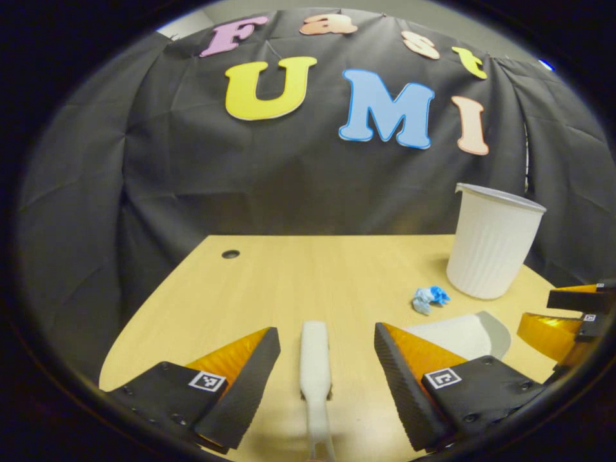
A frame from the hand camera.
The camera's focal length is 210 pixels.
Quick one: depth of the desk at (273, 282)? A rough figure will do. Write numbers in words.
nineteen inches

What is the distance between the camera and point (447, 277)? A rough figure will do. Write numbers in words.
eighteen inches

Depth of point (209, 97) from the viewer? A rough figure will do. Write numbers in words.
twenty-two inches

Compute the norm of the vector from the desk at (273, 282) to point (357, 328). A rough figure will do. Write numbers in words.
nine inches

Tell me if point (386, 131) is farther away than point (357, 328). True or false?
true

Camera distance of point (216, 259)? A rough figure will do. Write numbers in words.
twenty-four inches

So which is further, point (148, 221) or point (281, 326)?
point (148, 221)

